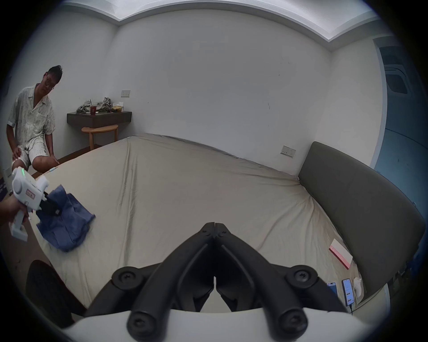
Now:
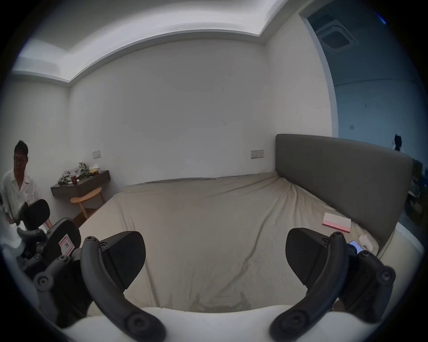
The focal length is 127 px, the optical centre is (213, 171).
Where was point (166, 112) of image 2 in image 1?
[213, 73]
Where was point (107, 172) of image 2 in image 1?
[130, 113]
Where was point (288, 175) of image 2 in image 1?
[310, 186]
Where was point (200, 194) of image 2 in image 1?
[218, 166]
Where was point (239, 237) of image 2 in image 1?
[248, 226]
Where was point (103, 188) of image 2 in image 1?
[120, 127]
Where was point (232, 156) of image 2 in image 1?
[263, 143]
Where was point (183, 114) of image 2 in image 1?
[230, 82]
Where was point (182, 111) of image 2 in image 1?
[230, 78]
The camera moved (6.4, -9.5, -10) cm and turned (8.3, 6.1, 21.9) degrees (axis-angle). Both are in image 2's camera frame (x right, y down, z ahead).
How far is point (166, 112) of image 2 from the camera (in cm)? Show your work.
In image 1: (213, 73)
Lens distortion: too large to triangulate
Depth ≈ 128.6 cm
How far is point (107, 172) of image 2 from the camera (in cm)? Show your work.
In image 1: (130, 113)
Lens distortion: too large to triangulate
Depth ≈ 134.9 cm
